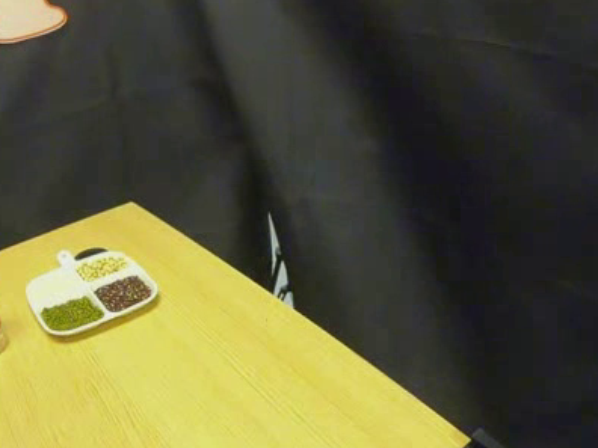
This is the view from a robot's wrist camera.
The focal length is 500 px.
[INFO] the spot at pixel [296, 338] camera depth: 51.8cm
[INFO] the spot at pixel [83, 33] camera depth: 74.6cm
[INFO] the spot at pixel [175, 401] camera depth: 42.3cm
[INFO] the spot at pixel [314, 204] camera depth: 83.1cm
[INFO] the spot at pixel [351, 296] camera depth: 85.7cm
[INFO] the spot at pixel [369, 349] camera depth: 87.6cm
